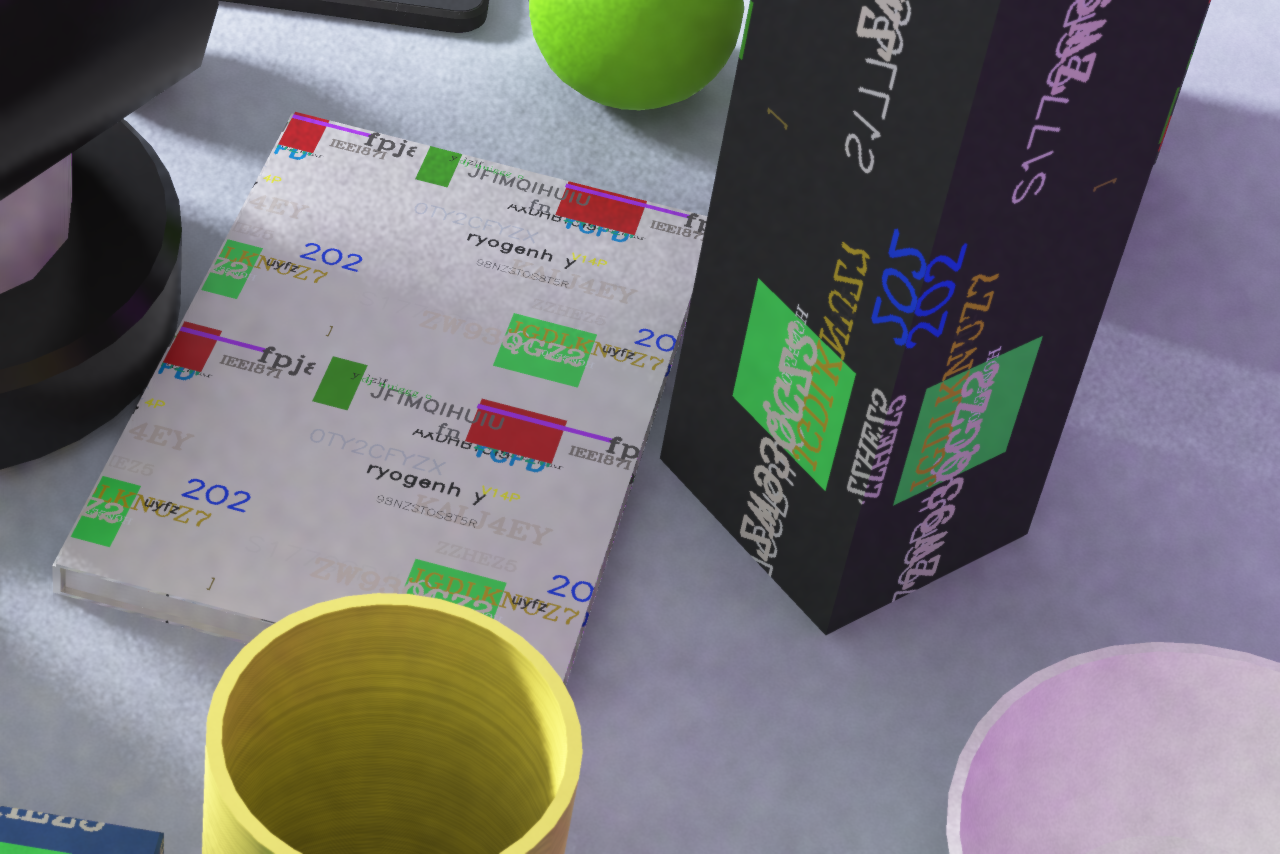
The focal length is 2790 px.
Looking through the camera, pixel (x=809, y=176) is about 64.3 centimeters away.
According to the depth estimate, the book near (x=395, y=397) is 73.4 centimeters from the camera.
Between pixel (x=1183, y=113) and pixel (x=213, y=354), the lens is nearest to pixel (x=213, y=354).
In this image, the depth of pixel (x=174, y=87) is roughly 82.8 centimeters.
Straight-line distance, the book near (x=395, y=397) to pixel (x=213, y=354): 5.0 centimeters.
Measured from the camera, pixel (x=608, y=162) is 83.0 centimeters away.
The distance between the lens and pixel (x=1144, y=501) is 75.9 centimeters.
